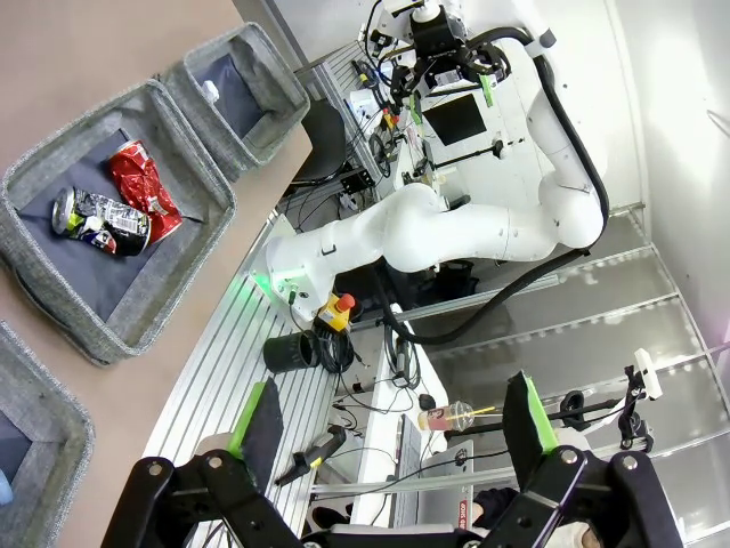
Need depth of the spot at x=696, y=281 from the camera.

The camera is 236 centimetres from the spot at x=696, y=281.

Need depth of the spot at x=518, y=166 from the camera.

The camera is 336 centimetres from the spot at x=518, y=166.

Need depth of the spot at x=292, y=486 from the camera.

The camera is 80 centimetres from the spot at x=292, y=486.

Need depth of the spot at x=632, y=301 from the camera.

The camera is 270 centimetres from the spot at x=632, y=301.

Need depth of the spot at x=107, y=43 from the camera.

The camera is 43 centimetres from the spot at x=107, y=43.

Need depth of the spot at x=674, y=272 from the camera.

The camera is 268 centimetres from the spot at x=674, y=272.

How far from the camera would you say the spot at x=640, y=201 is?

Somewhere near 325 centimetres.

